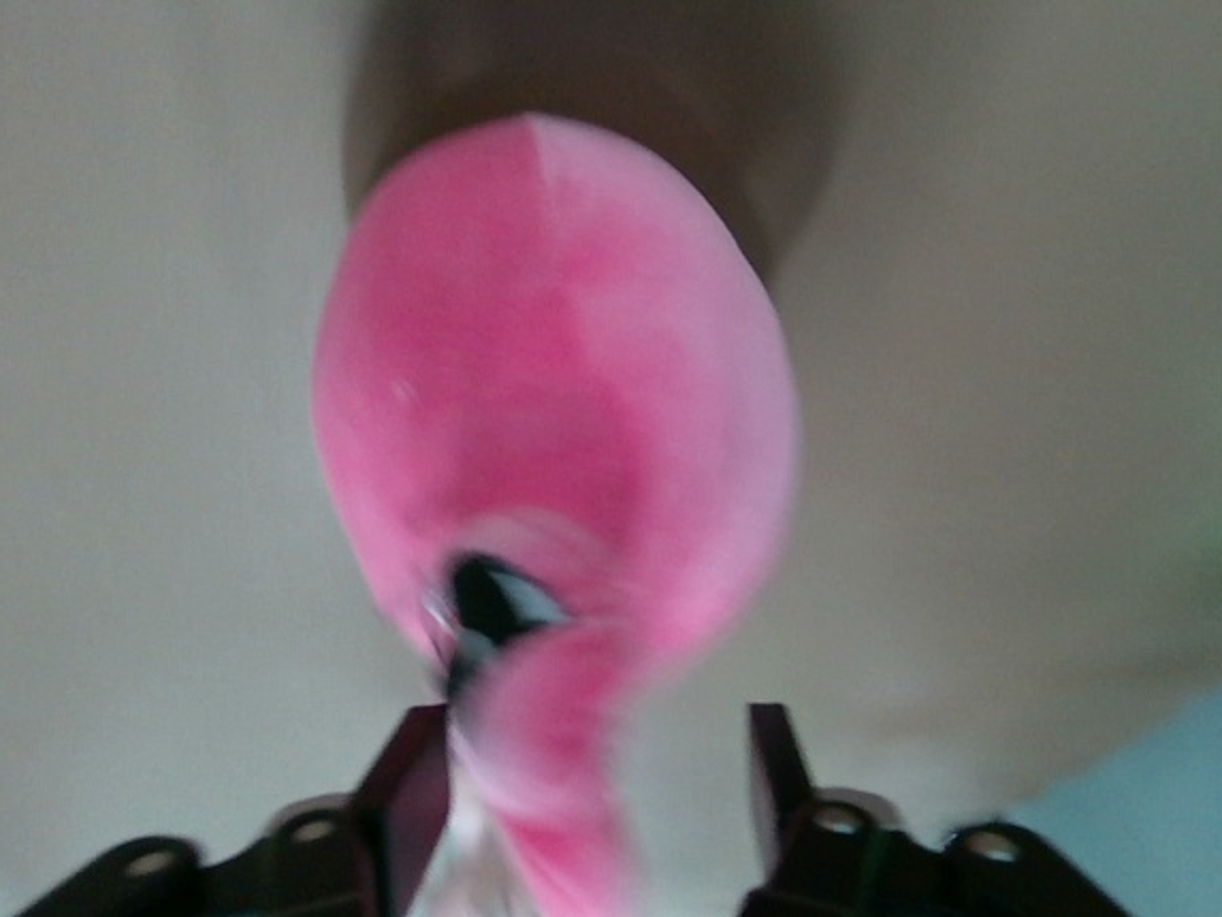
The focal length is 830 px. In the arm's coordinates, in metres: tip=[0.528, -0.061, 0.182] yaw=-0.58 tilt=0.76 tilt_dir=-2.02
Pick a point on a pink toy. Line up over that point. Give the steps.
Pink toy: pixel (553, 387)
Where the gripper would land: (578, 544)
Gap right in the picture ~ -0.002 m
Gap up in the picture ~ 0.019 m
Picture right, in the arm's axes = (cos(yaw), sin(yaw)) = (cos(-0.58), sin(-0.58)) = (0.836, -0.548)
Picture up, in the arm's axes = (-sin(yaw), cos(yaw)) = (0.548, 0.836)
Move = gap right * picture right + gap up * picture up = -0.002 * (0.836, -0.548) + 0.019 * (0.548, 0.836) = (0.009, 0.017) m
New position = tip + move = (0.528, -0.061) + (0.009, 0.017) = (0.537, -0.044) m
Distance to move = sqrt(0.009**2 + 0.017**2) = 0.019 m
Lined up before moving (within 0.02 m)? 0.019 < 0.02, so yes
